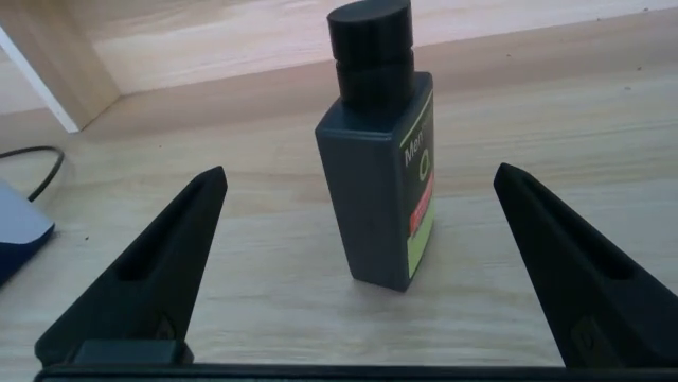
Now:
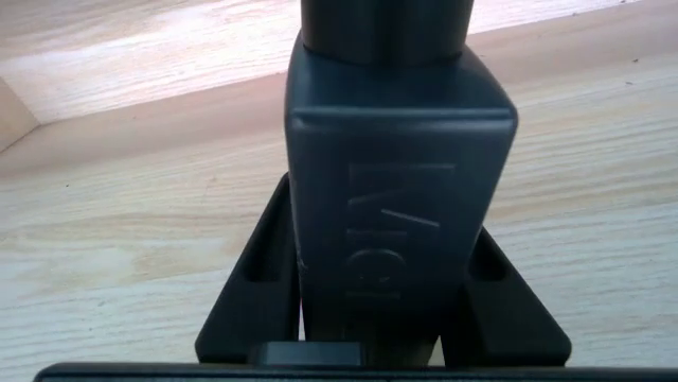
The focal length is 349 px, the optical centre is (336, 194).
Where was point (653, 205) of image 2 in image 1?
[616, 183]
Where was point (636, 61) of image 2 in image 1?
[639, 68]
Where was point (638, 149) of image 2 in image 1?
[617, 142]
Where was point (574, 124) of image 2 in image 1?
[572, 120]
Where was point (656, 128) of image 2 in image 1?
[635, 127]
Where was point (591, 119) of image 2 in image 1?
[586, 116]
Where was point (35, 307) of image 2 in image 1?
hidden
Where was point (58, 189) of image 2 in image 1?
[153, 149]
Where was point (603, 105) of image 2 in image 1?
[598, 105]
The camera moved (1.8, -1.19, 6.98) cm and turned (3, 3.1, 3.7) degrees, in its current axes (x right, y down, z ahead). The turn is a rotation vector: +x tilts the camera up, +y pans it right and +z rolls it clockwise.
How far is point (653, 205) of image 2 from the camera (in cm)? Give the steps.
In image 1: (616, 183)
Lens distortion: small
Without the rotation = (616, 183) rotated by (-3, -3.1, -3.7) degrees = (585, 185)
Disparity in x = 585 - 653 = -68 px
Pixels from centre = 585 - 336 = 249 px
Depth = (focal length · move right - pixels from centre · move ahead) / disparity = (349 · 1.8 - 249 · 6.98) / (-68) = (628.2 - 1738.02) / (-68) = -1109.82 / (-68) = 16.3 cm
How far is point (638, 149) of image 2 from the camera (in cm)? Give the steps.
In image 1: (617, 142)
Lens distortion: small
Without the rotation = (617, 142) rotated by (-3, -3.1, -3.7) degrees = (582, 146)
Disparity in x = 582 - 638 = -56 px
Pixels from centre = 582 - 336 = 246 px
Depth = (focal length · move right - pixels from centre · move ahead) / disparity = (349 · 1.8 - 246 · 6.98) / (-56) = (628.2 - 1717.08) / (-56) = -1088.88 / (-56) = 19.4 cm
